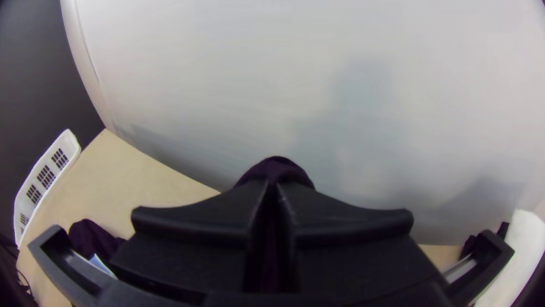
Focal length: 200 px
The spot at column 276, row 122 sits 0.344 m from the camera.
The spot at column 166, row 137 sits 0.580 m from the camera.
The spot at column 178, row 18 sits 0.264 m from the camera.
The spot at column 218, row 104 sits 0.373 m from the camera.
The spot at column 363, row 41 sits 0.191 m from the camera.
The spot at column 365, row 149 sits 0.302 m from the camera.
